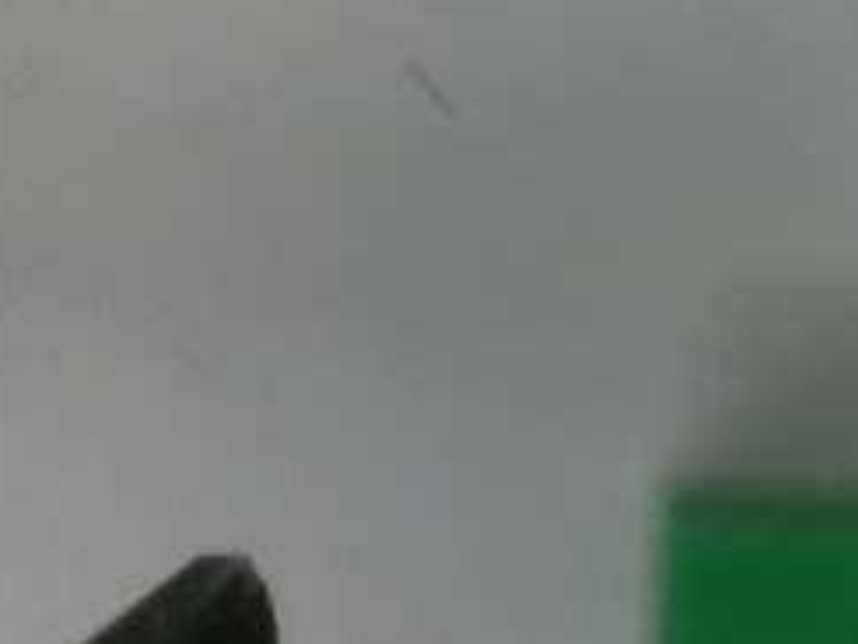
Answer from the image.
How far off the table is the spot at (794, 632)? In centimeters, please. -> around 5.0 cm
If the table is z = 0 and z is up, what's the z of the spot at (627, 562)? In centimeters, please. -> around 0.0 cm
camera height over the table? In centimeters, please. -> around 29.3 cm
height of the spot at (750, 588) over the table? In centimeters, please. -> around 4.9 cm
